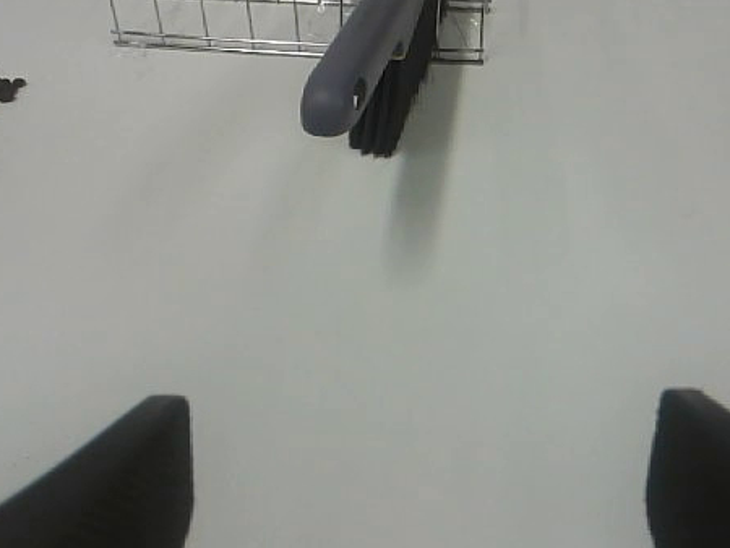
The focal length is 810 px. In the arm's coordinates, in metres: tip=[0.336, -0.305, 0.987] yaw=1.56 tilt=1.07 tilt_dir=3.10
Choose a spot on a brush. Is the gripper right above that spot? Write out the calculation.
Brush: pixel (377, 17)
Spot straight below the gripper: below the picture
Gap right in the picture: about -0.008 m
Gap up in the picture: about 0.326 m
Picture right, in the arm's axes = (cos(yaw), sin(yaw)) = (cos(1.56), sin(1.56)) = (0.011, 1.000)
Picture up, in the arm's axes = (-sin(yaw), cos(yaw)) = (-1.000, 0.011)
Move = gap right * picture right + gap up * picture up = -0.008 * (0.011, 1.000) + 0.326 * (-1.000, 0.011) = (-0.326, -0.004) m
Target = tip + move = (0.336, -0.305) + (-0.326, -0.004) = (0.010, -0.309) m
Distance to move = sqrt((-0.326)^2 + (-0.004)^2) = 0.326 m
Lined up (within 0.02 m)? 0.326 >= 0.02, so no
